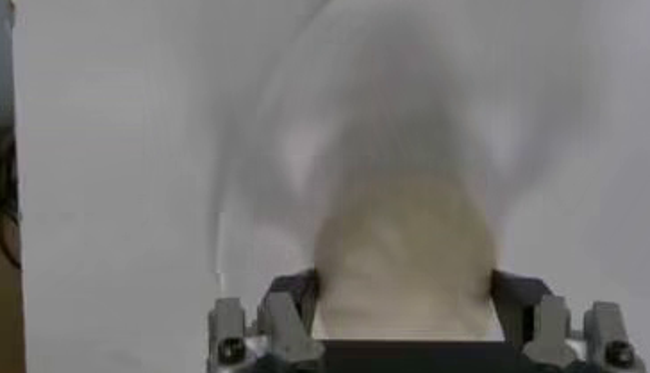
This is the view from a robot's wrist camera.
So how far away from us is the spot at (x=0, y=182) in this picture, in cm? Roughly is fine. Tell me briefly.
Maybe 100 cm.
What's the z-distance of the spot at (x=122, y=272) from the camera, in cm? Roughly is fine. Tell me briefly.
I'd say 27 cm.
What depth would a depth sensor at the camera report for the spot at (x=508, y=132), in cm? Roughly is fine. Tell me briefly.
Roughly 26 cm.
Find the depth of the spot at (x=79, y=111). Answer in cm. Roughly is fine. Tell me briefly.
The spot at (x=79, y=111) sits about 27 cm away.
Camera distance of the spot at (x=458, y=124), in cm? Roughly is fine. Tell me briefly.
26 cm from the camera.
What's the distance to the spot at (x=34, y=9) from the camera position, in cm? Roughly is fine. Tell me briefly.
27 cm from the camera.
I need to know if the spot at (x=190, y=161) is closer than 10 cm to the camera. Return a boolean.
false
